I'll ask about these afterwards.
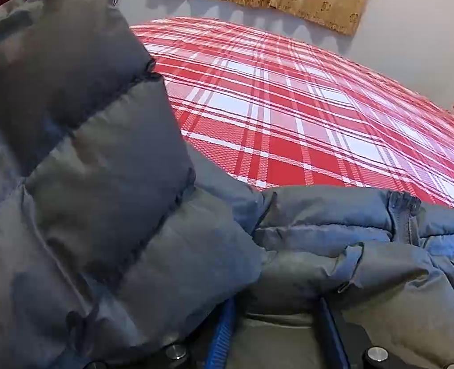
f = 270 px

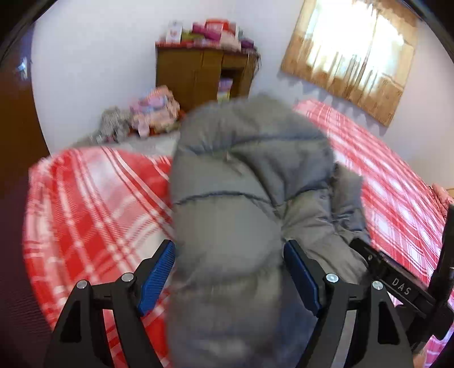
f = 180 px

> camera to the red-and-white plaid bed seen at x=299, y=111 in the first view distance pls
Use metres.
About 0.323 m
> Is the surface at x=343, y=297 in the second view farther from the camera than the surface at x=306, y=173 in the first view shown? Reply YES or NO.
NO
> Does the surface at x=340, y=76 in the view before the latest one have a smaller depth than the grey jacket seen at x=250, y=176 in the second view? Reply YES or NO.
NO
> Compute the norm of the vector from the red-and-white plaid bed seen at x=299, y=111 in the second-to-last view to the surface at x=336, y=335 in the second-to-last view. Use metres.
About 0.292 m
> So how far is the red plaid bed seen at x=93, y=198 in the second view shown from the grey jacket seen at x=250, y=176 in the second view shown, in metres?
About 0.205 m
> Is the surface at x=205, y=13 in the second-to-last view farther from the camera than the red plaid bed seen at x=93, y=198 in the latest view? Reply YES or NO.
YES
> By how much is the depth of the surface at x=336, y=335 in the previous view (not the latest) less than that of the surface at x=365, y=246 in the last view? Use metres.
0.043 m
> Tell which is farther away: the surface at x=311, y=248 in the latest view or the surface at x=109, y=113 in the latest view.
The surface at x=109, y=113 in the latest view
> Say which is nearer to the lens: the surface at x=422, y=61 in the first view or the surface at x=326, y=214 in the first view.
The surface at x=326, y=214 in the first view
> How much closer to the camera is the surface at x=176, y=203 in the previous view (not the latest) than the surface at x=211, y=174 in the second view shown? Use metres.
0.052 m
